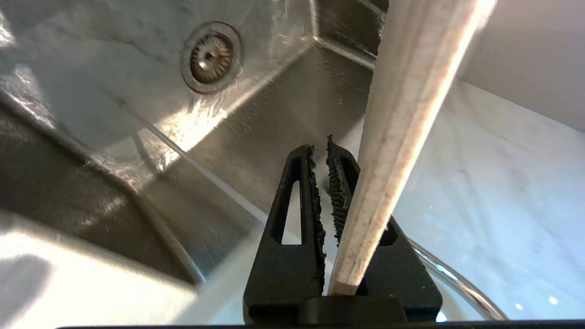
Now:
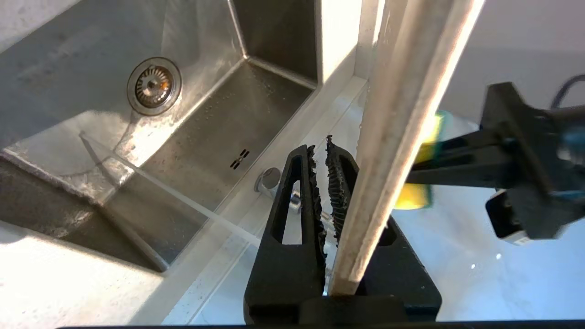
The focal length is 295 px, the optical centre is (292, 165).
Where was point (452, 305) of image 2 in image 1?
out of view
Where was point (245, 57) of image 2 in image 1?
[316, 39]
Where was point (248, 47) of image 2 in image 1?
[321, 27]
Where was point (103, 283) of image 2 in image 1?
[122, 298]
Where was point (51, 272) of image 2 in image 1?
[50, 282]
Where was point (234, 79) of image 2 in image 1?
[300, 63]
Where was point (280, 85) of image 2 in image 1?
[356, 73]
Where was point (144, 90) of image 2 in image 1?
[200, 62]
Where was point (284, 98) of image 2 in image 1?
[361, 89]
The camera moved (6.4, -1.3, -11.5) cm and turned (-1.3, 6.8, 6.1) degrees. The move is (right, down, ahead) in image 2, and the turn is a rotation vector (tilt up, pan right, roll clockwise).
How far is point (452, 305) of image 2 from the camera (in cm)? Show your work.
Same point in image 1: out of view, so can't triangulate
Depth by eye: about 53.3 cm
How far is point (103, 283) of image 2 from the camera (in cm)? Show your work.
Same point in image 1: (122, 298)
Lens distortion: small
Corrected for the turn = (122, 298) rotated by (1.3, -6.8, -6.1) degrees = (90, 320)
Shift in y = 320 - 283 = 37 px
Pixels from centre = 320 - 165 = 155 px
Depth = (focal length * move down - pixels from centre * move ahead) / shift = (295 * (-1.3) - 155 * (-11.5)) / 37 = (-383.5 - (-1782.5)) / 37 = 1399 / 37 = 37.8 cm
